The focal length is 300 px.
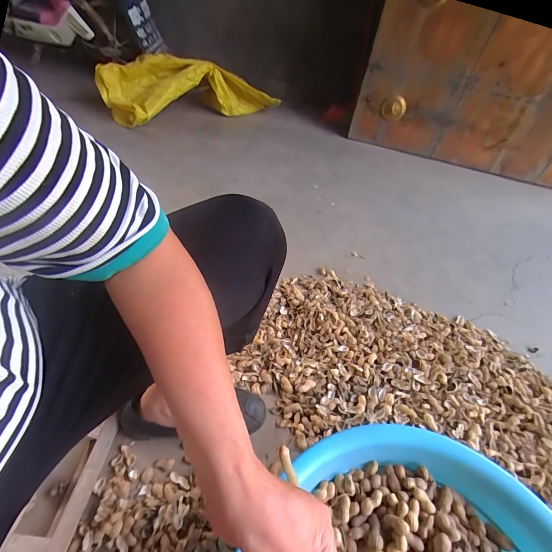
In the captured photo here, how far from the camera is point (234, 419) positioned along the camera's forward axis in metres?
0.230

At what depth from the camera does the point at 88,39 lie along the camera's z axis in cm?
159.7

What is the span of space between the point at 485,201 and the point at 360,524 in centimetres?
124.1

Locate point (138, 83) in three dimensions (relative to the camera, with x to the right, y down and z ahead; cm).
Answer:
(-66.8, -93.2, 145.6)

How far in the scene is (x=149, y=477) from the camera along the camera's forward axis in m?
0.503

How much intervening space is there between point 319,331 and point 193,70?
1.401m

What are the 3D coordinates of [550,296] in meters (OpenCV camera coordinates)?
(0.801, 0.061, 0.879)

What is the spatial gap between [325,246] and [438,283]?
1.157ft

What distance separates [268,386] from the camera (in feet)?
2.069

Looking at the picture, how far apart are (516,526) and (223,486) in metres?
0.441

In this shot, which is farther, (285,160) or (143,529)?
(285,160)

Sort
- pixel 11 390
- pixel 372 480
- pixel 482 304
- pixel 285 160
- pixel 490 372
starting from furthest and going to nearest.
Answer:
1. pixel 285 160
2. pixel 482 304
3. pixel 490 372
4. pixel 372 480
5. pixel 11 390

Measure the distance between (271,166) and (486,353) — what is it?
1.040 metres

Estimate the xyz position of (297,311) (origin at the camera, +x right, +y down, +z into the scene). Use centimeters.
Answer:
(5.5, 8.9, 76.3)

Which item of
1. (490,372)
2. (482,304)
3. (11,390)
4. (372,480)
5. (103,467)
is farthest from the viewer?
(482,304)

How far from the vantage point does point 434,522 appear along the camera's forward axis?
411 mm

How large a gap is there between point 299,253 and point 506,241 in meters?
0.751

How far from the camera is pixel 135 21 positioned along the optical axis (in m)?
1.567

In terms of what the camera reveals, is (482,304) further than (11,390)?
Yes

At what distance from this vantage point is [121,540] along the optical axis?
0.441 m

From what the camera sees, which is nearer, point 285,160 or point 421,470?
point 421,470

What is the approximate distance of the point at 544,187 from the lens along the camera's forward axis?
4.337 ft

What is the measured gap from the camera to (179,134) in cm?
151.2
